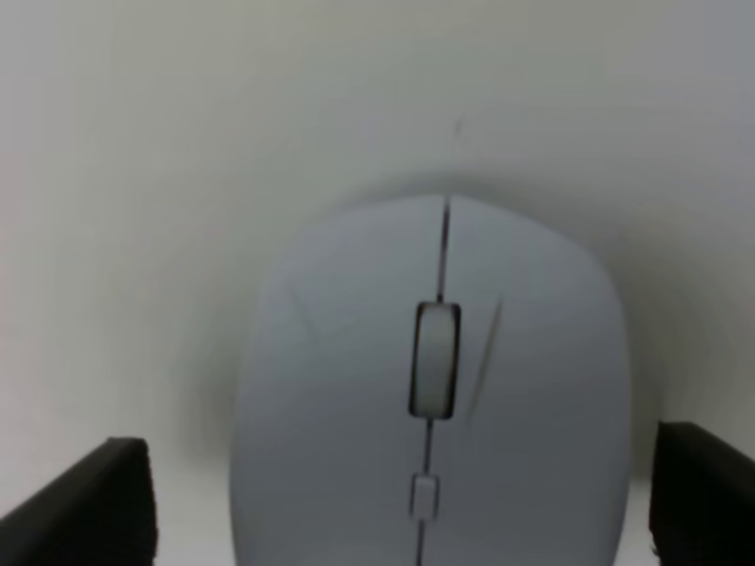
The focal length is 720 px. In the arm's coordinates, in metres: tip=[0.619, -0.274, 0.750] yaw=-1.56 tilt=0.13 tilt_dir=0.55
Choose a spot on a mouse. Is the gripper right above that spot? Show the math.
Mouse: at (432, 389)
Spot straight below the gripper: (395, 463)
Offset right in the image: about 0.005 m
Offset up in the image: about 0.020 m
Image right, in the arm's axes = (cos(yaw), sin(yaw)) = (cos(-1.56), sin(-1.56)) = (0.011, -1.000)
Image up, in the arm's axes = (-sin(yaw), cos(yaw)) = (1.000, 0.011)
Move = offset right * image right + offset up * image up = 0.005 * (0.011, -1.000) + 0.020 * (1.000, 0.011) = (0.020, -0.005) m
Goal = tip + move = (0.619, -0.274) + (0.020, -0.005) = (0.639, -0.279) m
Distance to move = sqrt(0.020^2 + (-0.005)^2) = 0.021 m
Lined up (within 0.02 m)? 0.021 >= 0.02, so no
